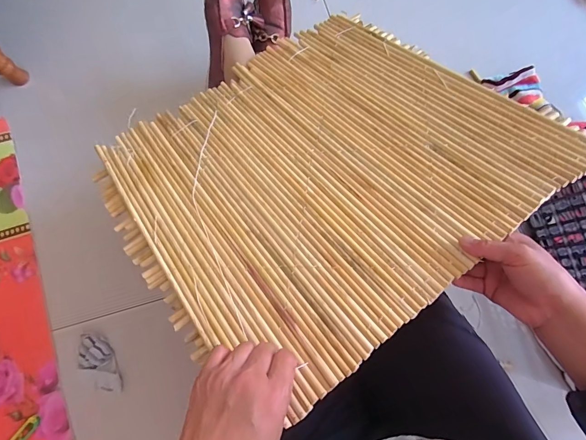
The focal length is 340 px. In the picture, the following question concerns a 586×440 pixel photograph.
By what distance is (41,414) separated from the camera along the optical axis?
684 millimetres

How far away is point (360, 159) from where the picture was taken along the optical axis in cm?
44.5

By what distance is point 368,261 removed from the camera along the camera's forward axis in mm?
379

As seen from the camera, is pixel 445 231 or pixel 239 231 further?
pixel 239 231

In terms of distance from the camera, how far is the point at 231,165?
491 millimetres

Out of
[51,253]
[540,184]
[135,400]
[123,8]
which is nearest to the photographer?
[540,184]

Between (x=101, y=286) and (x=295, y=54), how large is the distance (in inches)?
26.76

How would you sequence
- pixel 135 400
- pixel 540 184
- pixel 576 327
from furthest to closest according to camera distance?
pixel 135 400, pixel 540 184, pixel 576 327

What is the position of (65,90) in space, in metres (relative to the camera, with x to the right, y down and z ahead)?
(-0.566, -0.323, 0.873)

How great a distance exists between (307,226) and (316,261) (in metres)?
0.05

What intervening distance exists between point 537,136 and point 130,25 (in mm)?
966

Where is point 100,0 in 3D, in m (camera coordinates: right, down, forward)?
(-0.482, -0.551, 0.873)

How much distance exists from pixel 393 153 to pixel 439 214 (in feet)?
0.33

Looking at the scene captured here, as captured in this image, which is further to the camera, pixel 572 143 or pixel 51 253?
pixel 51 253

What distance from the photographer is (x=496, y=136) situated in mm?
407

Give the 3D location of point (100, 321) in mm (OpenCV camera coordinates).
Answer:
(-386, 203, 706)

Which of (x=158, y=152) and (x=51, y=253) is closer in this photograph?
(x=158, y=152)

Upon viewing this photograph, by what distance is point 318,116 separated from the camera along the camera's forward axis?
495mm

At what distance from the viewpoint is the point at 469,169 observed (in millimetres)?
400

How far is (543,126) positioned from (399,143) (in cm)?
16.4

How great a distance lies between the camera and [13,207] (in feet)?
2.54

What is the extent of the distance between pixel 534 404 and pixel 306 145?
65.4 centimetres

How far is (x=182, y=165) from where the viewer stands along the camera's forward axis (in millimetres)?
510
